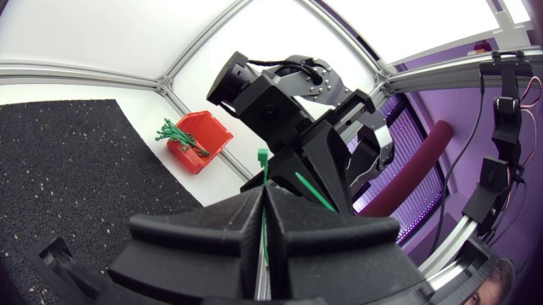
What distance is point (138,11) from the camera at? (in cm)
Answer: 38.1 cm.
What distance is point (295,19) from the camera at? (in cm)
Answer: 72.7 cm.
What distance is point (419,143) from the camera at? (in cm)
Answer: 238.1 cm.
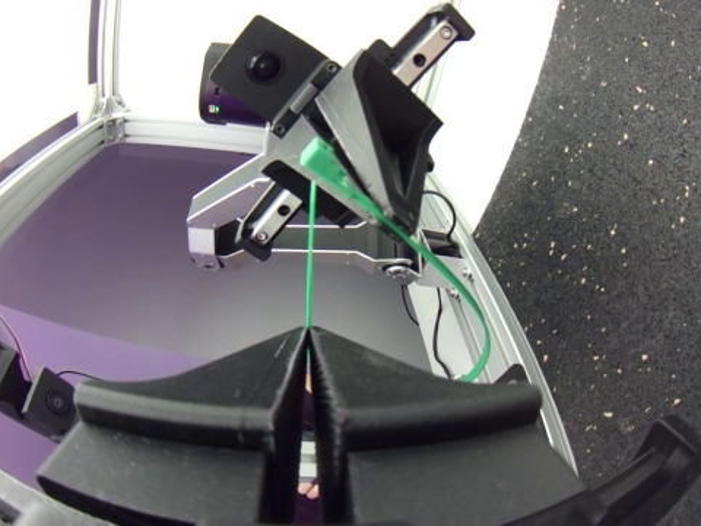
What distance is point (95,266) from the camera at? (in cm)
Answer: 128.2 cm.
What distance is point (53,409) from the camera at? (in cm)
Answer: 15.3 cm.
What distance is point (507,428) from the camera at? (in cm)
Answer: 4.2 cm.
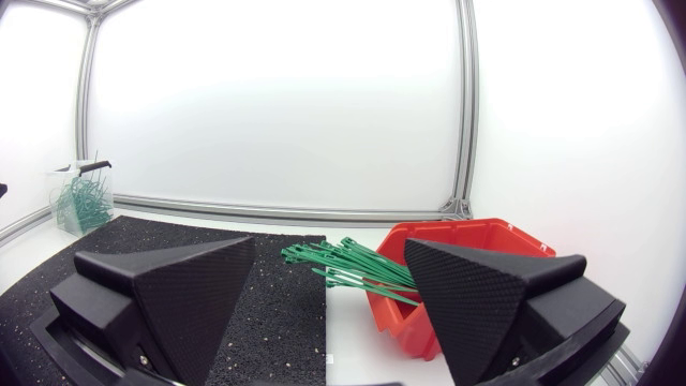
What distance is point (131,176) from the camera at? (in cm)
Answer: 61.2 cm.
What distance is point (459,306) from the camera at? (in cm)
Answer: 6.0 cm.
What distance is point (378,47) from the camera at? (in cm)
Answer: 56.3 cm.
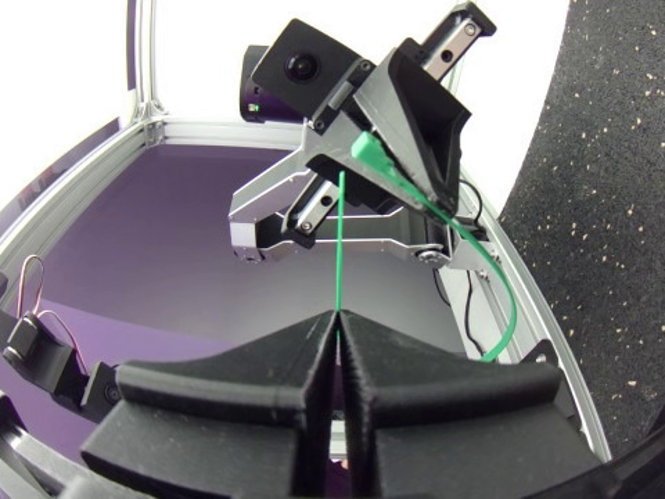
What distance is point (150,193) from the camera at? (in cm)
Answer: 172.9 cm.
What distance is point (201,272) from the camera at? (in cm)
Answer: 148.5 cm.
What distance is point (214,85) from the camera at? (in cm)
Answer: 66.3 cm.
